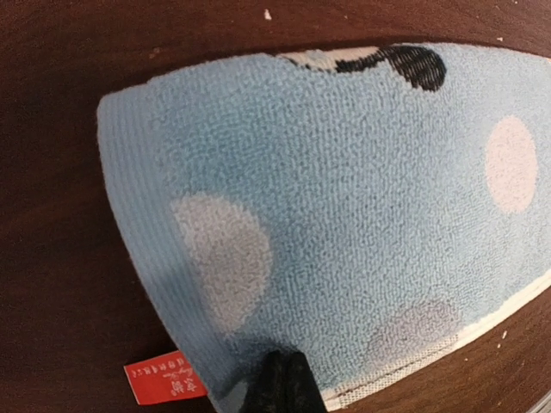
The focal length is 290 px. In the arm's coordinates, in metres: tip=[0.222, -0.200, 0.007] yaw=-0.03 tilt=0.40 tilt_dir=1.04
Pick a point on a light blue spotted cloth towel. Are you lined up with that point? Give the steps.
Light blue spotted cloth towel: pixel (341, 206)
Spot straight below the gripper: (285, 364)
Gap right in the picture ≈ 0.016 m
Gap up in the picture ≈ 0.056 m
Picture right, in the arm's axes = (cos(yaw), sin(yaw)) = (cos(-0.03), sin(-0.03)) = (1.000, -0.030)
Picture up, in the arm's axes = (-sin(yaw), cos(yaw)) = (0.030, 1.000)
Move = gap right · picture right + gap up · picture up = 0.016 · (1.000, -0.030) + 0.056 · (0.030, 1.000) = (0.018, 0.056) m
Target = tip + move = (0.222, -0.200) + (0.018, 0.056) = (0.240, -0.144) m
Length of the move = √(0.018² + 0.056²) = 0.059 m
Lined up (within 0.02 m)? 0.059 ≥ 0.02, so no
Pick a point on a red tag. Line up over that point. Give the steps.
Red tag: pixel (165, 378)
Spot straight below the gripper: (285, 364)
Gap right in the picture ≈ -0.044 m
Gap up in the picture ≈ -0.004 m
Picture right, in the arm's axes = (cos(yaw), sin(yaw)) = (cos(-0.03), sin(-0.03)) = (1.000, -0.030)
Picture up, in the arm's axes = (-sin(yaw), cos(yaw)) = (0.030, 1.000)
Move = gap right · picture right + gap up · picture up = -0.044 · (1.000, -0.030) + (-0.004) · (0.030, 1.000) = (-0.044, -0.003) m
Target = tip + move = (0.222, -0.200) + (-0.044, -0.003) = (0.178, -0.203) m
Length of the move = √((-0.044)² + (-0.003)²) = 0.044 m
Lined up to begin with (within 0.02 m)? 0.044 ≥ 0.02, so no
